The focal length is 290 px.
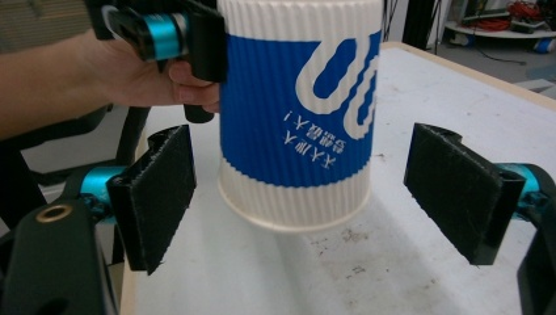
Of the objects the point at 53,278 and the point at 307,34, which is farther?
the point at 307,34

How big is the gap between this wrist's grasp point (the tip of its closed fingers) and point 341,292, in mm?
130

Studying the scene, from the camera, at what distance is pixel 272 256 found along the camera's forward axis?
0.747ft

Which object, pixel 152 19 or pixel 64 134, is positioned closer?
pixel 152 19

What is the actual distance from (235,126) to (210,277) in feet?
0.539

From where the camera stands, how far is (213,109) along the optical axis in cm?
21.6

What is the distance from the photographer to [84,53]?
21.4 centimetres

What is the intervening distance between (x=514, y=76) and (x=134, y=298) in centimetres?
244.0

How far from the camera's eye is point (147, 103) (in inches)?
9.35

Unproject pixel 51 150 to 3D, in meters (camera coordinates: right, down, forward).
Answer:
(-1.242, -0.036, 1.551)

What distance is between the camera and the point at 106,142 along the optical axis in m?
1.581

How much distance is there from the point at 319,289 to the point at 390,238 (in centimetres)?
7.4

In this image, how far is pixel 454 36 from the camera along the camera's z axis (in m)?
2.453

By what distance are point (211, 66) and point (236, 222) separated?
19.3cm

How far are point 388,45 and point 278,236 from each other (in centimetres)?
54.8

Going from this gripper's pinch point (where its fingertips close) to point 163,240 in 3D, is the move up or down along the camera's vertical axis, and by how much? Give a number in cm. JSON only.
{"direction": "down", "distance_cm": 2.1}

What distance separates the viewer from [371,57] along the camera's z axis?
0.277 ft

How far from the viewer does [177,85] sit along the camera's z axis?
211 mm

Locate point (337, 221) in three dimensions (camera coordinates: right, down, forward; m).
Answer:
(0.022, 0.024, 0.105)

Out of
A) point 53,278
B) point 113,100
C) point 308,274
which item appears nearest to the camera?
point 53,278

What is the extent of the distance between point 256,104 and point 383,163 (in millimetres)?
252

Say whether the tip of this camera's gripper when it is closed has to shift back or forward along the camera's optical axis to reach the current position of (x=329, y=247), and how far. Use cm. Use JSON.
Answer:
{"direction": "forward", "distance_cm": 11.8}

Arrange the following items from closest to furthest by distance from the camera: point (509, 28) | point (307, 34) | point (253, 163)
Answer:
point (307, 34) → point (253, 163) → point (509, 28)

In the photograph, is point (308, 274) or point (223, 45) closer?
point (223, 45)

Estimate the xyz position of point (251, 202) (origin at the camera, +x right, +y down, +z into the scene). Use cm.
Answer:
(-1.0, 1.7, 10.4)

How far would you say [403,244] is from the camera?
0.742 ft

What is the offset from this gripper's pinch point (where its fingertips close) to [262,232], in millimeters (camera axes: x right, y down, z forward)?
(-22, 59, 135)
